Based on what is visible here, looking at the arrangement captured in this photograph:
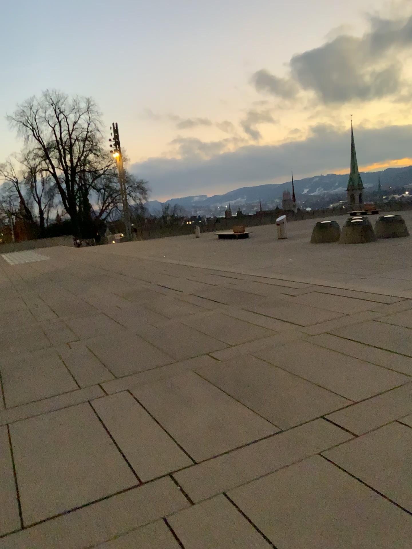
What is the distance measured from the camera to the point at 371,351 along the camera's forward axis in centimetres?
478

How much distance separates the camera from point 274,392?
4168 mm

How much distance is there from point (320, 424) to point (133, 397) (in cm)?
183

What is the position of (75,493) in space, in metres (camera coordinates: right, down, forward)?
(-0.84, 1.46, 2.97)

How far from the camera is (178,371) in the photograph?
4.97 meters

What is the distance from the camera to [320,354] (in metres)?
4.97

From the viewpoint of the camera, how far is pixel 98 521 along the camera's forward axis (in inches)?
105

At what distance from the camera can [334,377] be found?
14.2ft

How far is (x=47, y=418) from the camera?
4.13 m

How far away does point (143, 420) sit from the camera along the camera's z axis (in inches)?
154

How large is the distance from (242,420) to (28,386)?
8.35 feet

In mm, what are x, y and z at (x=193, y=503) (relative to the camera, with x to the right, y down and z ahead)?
(-71, 1409, 2729)

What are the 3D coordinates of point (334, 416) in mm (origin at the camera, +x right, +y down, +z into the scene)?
(1020, 1161, 3590)

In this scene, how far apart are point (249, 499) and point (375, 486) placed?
2.46 feet

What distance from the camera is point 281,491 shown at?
275 centimetres
